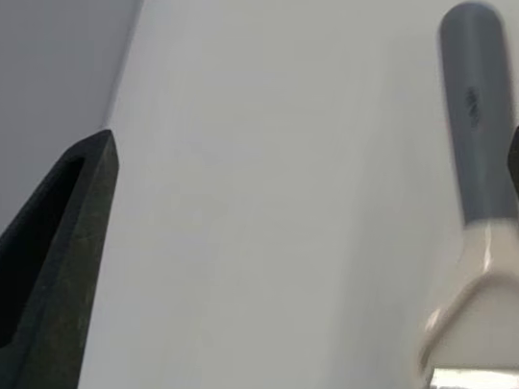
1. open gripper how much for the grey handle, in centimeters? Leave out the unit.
2.3
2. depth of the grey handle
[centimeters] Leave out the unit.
23.4
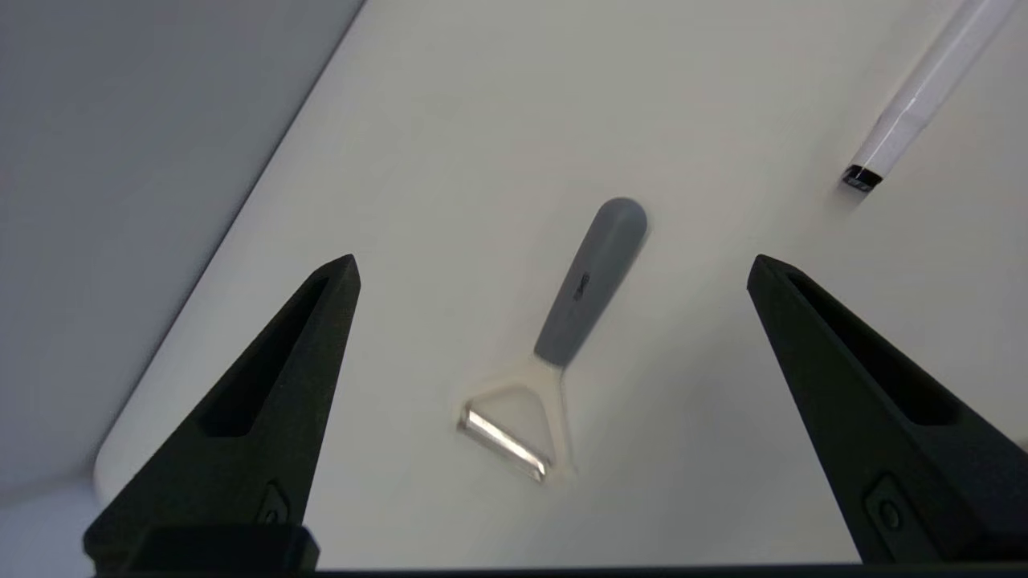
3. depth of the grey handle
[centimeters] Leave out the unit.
23.4
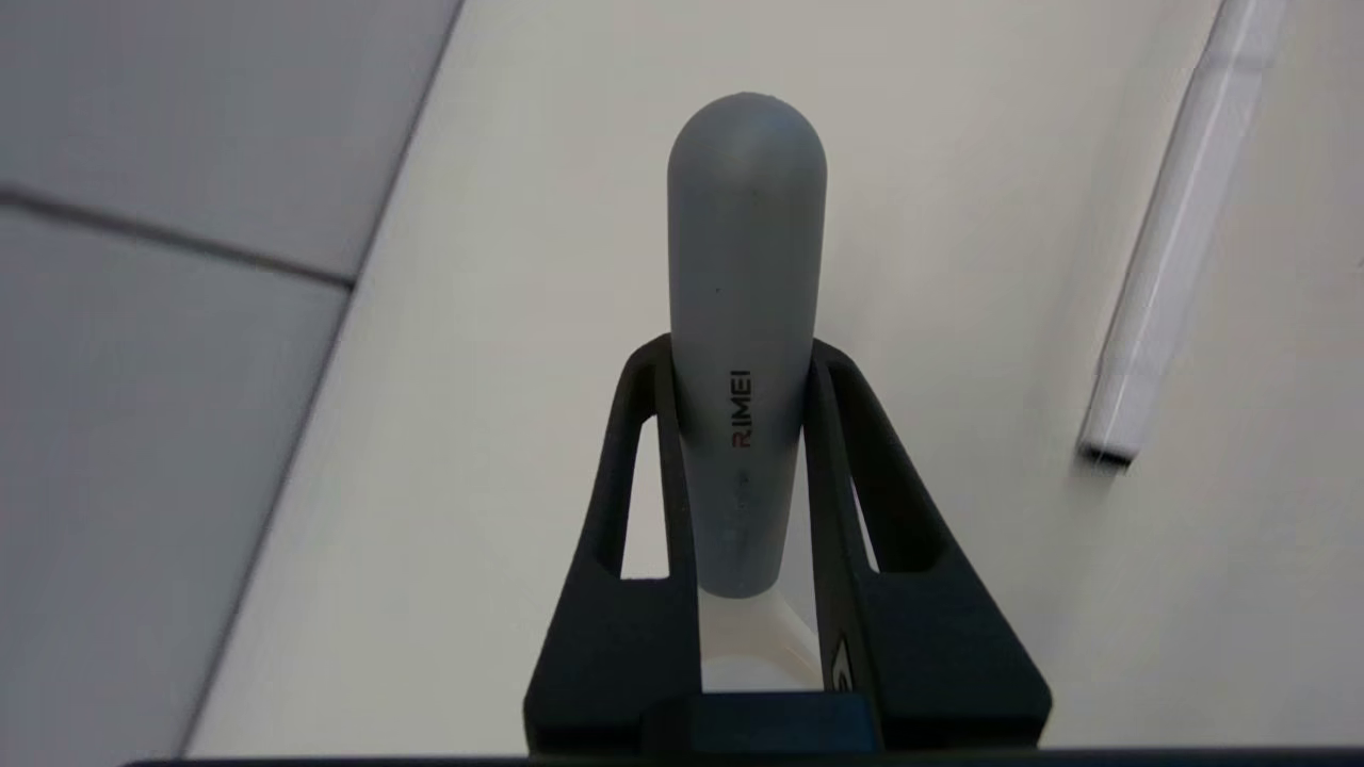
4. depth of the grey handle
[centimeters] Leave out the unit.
9.0
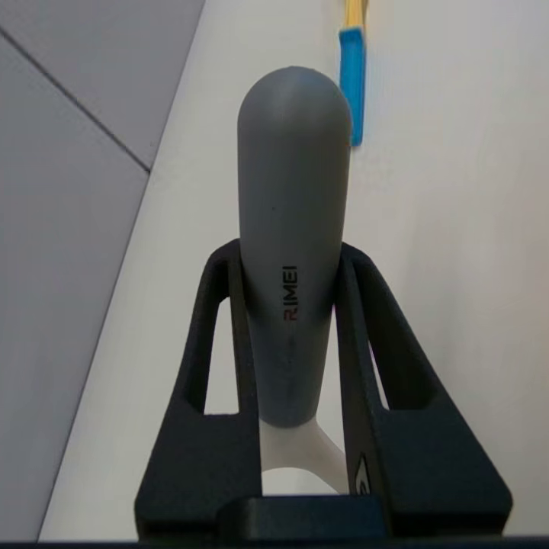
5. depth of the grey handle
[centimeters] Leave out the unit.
9.0
